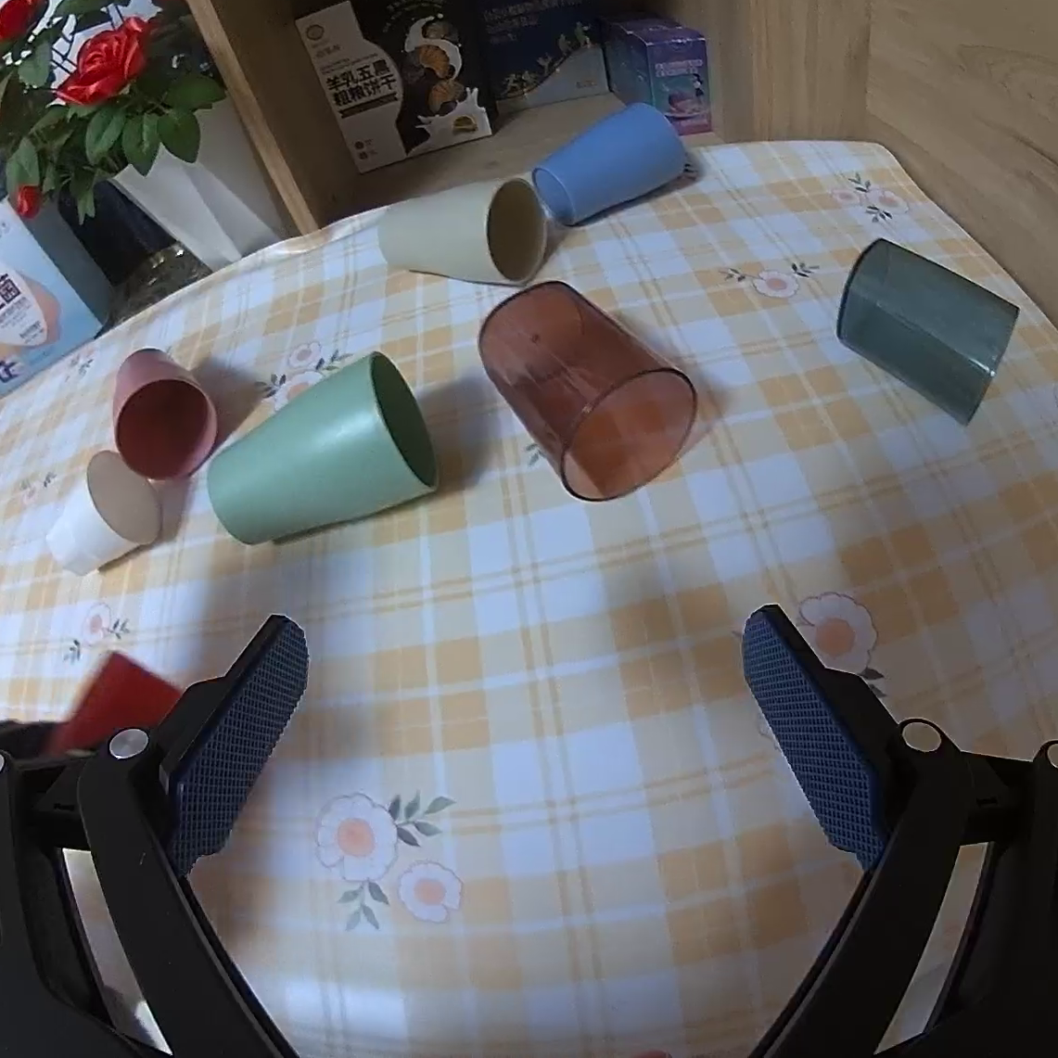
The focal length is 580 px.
[request] Would a right-to-left scan of this photo reach the pink cup at (165, 419) before the beige cup at (479, 231)?
[reply] no
[request] Sweeping your eyes across the image from right to left, which do you reach first, the blue cup at (633, 151) or the pink cup at (165, 419)?
[reply] the blue cup
[request] Coming at the grey-green cup at (345, 452) from the same side as the blue cup at (633, 151): is that the left or right in the camera image?
[reply] right
